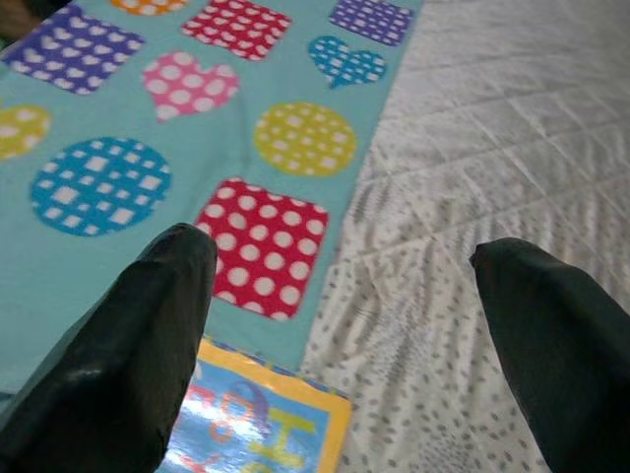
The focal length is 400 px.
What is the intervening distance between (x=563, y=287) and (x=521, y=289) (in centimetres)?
1.1

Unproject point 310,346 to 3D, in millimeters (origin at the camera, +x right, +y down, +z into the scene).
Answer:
(-6, 109, 386)

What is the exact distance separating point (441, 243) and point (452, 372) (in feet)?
0.49

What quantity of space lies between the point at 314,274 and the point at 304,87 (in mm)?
299

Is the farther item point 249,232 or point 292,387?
point 249,232

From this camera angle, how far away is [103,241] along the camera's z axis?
39.8 centimetres

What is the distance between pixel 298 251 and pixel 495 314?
0.35 meters

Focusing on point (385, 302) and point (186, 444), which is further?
point (385, 302)

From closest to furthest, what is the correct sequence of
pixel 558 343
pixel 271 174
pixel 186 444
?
1. pixel 558 343
2. pixel 186 444
3. pixel 271 174

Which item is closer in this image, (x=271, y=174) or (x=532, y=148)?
(x=271, y=174)

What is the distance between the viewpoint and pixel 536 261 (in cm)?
8.1

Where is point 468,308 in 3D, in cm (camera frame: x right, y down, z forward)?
(16.5, 8.3, 43.8)

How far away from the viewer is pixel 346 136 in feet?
1.78

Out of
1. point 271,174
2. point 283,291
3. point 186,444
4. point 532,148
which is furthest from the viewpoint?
point 532,148

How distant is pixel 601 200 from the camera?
57.9 centimetres

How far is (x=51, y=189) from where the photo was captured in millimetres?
418

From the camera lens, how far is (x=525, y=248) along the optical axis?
0.292ft

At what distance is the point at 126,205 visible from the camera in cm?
42.5

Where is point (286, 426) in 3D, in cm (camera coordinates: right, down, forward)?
(-2.5, 16.0, 33.2)

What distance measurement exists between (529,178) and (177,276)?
0.60m

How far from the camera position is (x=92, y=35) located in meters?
0.55

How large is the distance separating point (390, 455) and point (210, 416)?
0.16 metres

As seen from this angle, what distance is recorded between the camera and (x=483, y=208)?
52.4cm
